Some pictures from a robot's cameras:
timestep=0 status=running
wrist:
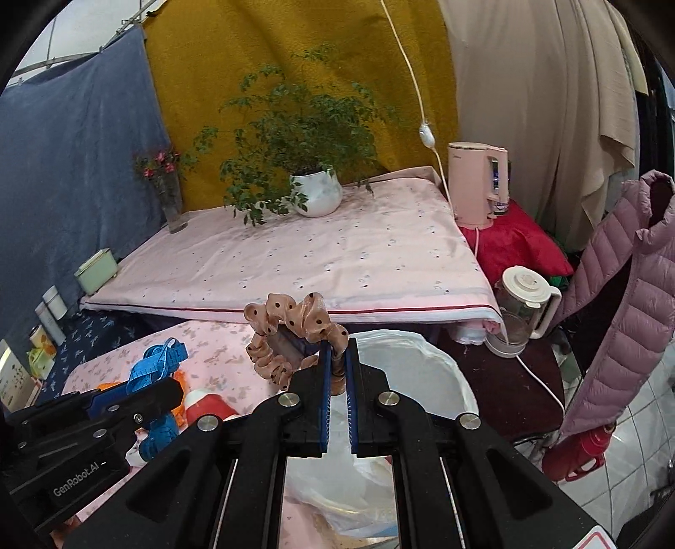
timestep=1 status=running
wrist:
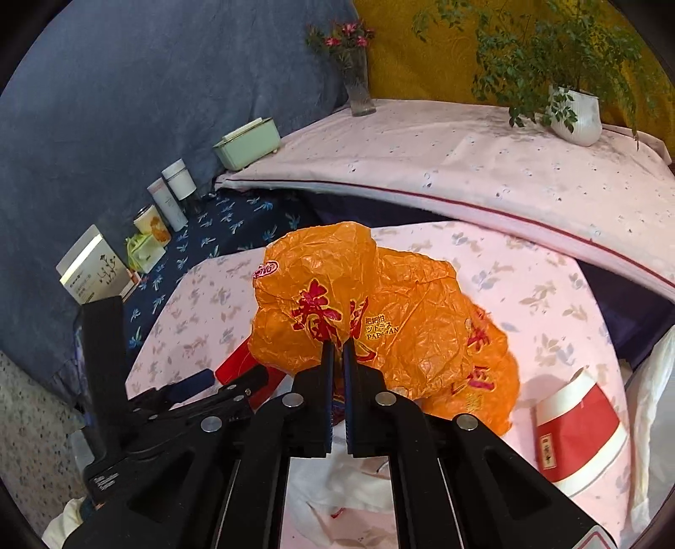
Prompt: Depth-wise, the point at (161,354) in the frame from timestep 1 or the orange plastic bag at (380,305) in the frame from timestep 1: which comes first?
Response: orange plastic bag at (380,305) in the frame from timestep 1

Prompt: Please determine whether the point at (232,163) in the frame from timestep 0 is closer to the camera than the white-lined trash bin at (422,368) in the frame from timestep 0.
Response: No

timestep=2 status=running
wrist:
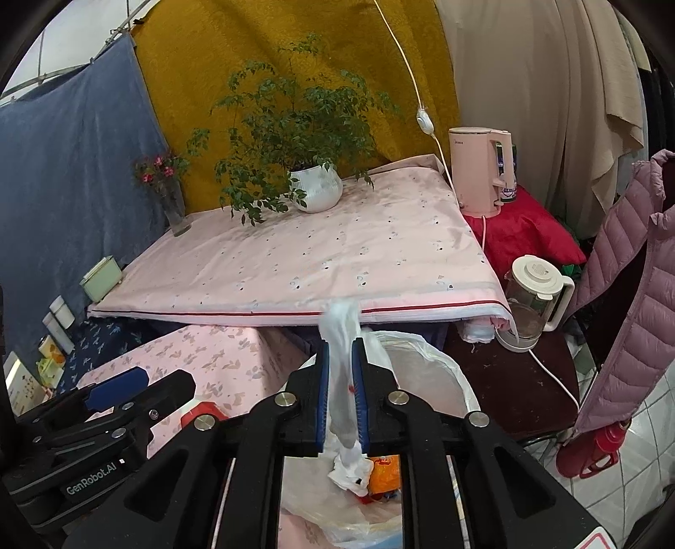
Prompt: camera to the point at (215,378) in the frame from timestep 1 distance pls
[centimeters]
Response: 24.3

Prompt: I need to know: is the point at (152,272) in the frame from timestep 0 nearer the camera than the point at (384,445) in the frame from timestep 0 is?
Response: No

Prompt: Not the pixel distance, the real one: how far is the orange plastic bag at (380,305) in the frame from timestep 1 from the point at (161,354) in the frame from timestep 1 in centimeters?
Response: 38.4

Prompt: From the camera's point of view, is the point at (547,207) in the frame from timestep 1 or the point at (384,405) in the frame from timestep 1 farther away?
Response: point at (547,207) in the frame from timestep 1

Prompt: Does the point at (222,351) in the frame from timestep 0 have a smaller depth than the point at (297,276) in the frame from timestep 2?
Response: Yes

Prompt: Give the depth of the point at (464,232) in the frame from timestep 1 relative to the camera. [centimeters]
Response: 31.3

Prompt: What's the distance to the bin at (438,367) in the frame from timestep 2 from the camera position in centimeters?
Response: 29.8

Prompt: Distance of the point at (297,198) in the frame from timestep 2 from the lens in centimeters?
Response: 70.0

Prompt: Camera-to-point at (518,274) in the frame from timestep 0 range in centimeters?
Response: 53.4

